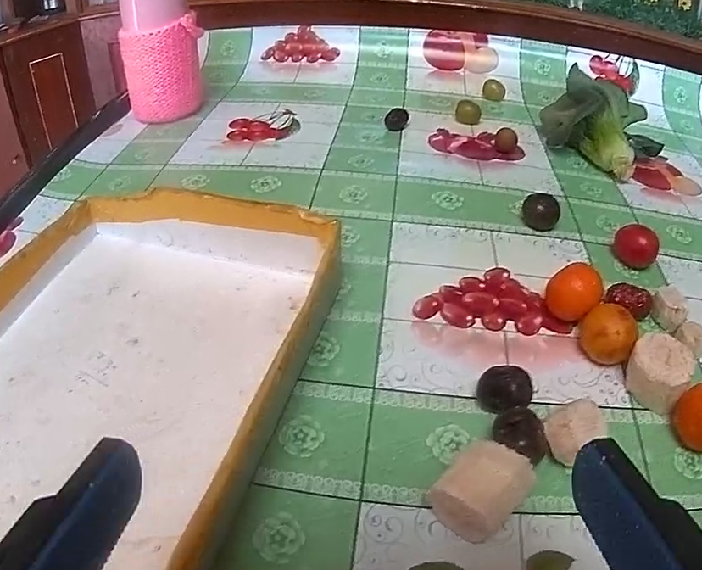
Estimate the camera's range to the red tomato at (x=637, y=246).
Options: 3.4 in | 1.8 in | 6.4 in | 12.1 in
12.1 in
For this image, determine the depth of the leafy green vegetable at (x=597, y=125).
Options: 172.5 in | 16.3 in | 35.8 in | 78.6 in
16.3 in
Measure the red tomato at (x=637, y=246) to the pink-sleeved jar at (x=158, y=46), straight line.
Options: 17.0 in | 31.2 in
17.0 in
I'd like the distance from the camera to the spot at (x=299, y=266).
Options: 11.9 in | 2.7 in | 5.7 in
11.9 in
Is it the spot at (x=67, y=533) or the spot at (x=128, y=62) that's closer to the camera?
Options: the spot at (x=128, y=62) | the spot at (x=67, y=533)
the spot at (x=67, y=533)
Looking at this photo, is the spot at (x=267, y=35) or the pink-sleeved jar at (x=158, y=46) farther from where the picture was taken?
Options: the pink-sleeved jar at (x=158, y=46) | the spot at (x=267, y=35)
the spot at (x=267, y=35)
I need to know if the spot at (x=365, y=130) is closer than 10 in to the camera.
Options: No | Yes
No
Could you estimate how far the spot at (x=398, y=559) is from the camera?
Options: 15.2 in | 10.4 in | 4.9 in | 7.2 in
7.2 in
